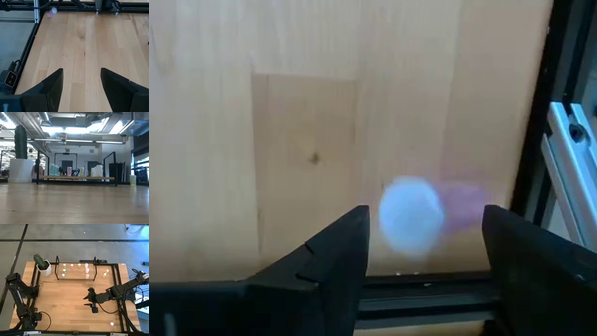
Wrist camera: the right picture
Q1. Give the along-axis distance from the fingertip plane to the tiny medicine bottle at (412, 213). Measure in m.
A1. 0.060 m

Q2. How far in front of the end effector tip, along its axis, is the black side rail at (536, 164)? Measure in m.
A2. 0.072 m

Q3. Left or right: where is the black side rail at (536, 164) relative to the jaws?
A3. Right

